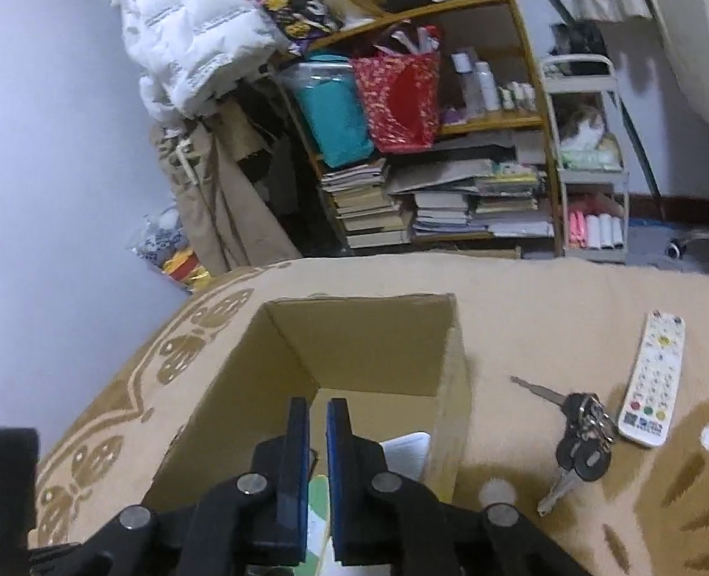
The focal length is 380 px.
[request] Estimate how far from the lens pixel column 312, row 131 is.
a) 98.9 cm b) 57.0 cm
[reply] a
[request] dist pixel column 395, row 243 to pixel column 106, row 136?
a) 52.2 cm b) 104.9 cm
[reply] b
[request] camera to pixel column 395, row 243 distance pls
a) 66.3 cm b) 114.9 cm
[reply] b
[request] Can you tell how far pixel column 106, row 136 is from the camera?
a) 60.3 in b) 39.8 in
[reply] b
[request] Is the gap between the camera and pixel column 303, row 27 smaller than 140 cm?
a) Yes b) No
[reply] a
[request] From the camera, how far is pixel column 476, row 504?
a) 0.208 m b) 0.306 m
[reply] a
